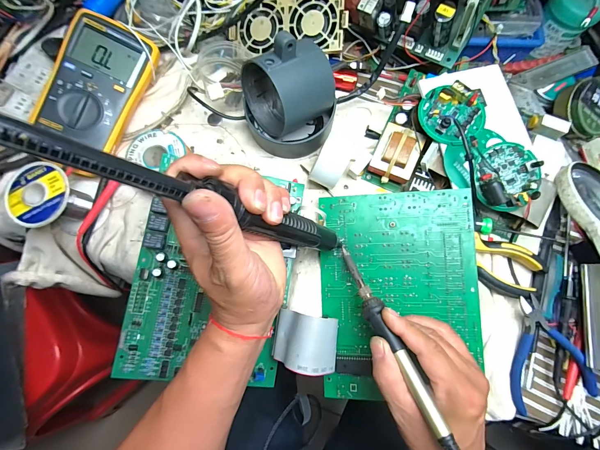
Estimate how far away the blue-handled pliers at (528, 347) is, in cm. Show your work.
Edge pixels: (523, 296), (523, 417)
True size across the view ≈ 12.2 cm
Apparent size = 417 − 296 = 121 px
Focal length ≈ 300 px
Depth = focal length × true size ÷ apparent size = 300 × 12.2 ÷ 121 = 30.2 cm
